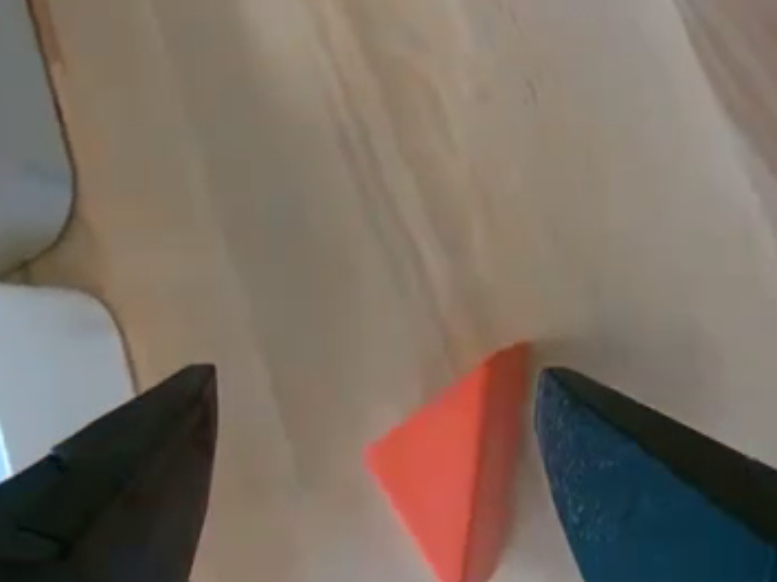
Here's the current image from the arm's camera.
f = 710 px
Give the sideways, vertical and forward/back distances from the fingertips to the orange wedge block near (459, 471). Roughly is fine.
It's 2 centimeters right, 3 centimeters down and 3 centimeters forward.
